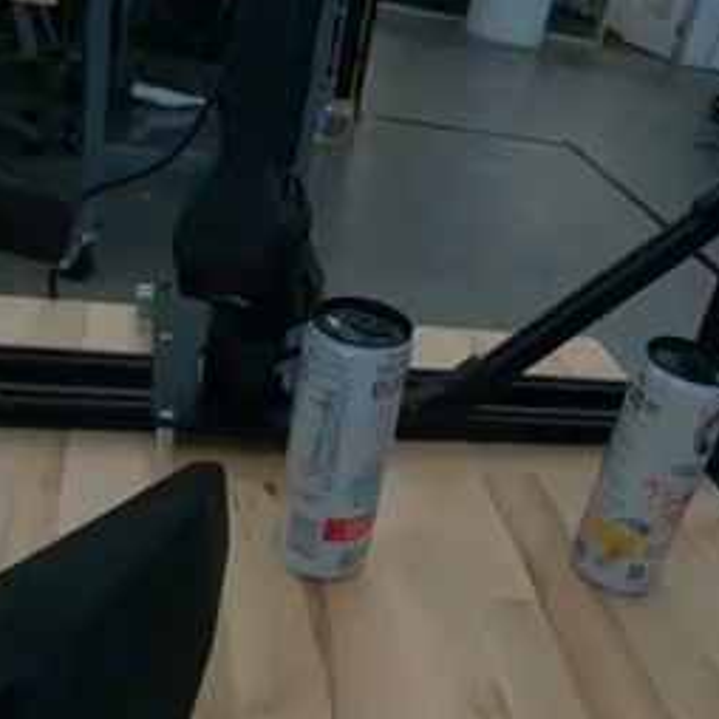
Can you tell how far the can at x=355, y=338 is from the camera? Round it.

0.46 m.

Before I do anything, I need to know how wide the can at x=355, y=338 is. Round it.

0.05 m.

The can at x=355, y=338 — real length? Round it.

0.16 m.

